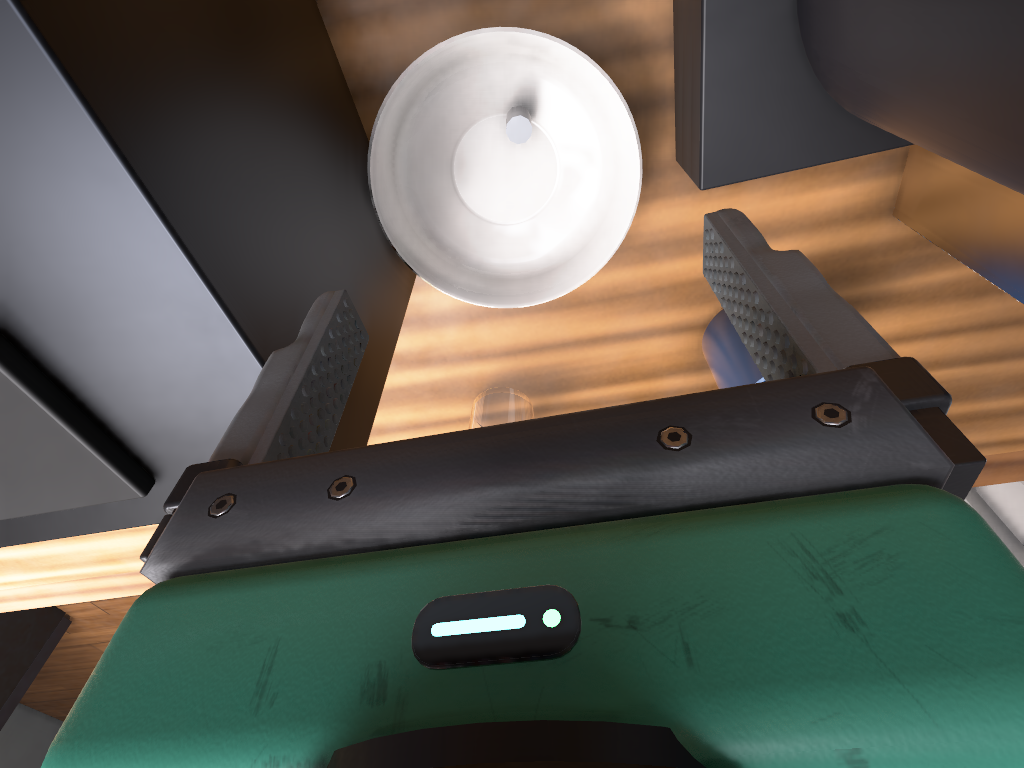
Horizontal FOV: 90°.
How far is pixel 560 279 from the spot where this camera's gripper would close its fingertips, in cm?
21.4

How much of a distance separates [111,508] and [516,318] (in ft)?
0.970

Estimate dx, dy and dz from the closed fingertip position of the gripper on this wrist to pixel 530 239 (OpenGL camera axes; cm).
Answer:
(1.0, 7.4, -21.3)

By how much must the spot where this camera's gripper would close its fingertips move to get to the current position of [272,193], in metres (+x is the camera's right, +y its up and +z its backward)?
(-0.103, 0.046, -0.050)

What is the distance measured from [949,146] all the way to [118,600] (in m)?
3.415

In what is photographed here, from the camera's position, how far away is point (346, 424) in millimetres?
240

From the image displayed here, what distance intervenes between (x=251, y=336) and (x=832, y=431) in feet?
0.586

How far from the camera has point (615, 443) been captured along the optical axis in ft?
0.240

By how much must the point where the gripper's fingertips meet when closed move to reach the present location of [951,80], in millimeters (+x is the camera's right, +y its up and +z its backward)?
(139, 65, -3)

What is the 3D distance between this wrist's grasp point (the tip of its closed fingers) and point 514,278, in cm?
22.4

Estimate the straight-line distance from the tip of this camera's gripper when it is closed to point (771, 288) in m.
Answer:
0.074

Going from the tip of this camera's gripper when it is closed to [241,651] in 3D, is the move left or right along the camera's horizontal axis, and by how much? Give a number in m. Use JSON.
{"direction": "left", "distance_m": 0.036}

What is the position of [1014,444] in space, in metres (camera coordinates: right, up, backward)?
(0.529, -0.064, -0.535)

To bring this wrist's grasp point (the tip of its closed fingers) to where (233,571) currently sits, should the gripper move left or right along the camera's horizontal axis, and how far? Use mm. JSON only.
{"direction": "left", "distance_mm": 43}

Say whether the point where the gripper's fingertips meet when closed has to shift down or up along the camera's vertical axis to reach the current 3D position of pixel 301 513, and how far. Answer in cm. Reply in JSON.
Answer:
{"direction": "down", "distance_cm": 5.2}

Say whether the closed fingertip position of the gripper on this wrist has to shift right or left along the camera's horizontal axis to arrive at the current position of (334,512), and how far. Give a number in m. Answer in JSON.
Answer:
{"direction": "left", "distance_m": 0.030}

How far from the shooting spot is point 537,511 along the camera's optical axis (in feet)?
0.222

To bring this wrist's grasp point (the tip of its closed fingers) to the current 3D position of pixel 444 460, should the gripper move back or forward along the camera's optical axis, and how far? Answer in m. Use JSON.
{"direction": "back", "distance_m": 0.083}

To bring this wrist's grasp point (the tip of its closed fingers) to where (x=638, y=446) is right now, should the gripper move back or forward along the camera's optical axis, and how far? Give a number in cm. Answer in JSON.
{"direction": "back", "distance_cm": 9.0}

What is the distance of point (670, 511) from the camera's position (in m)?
0.065
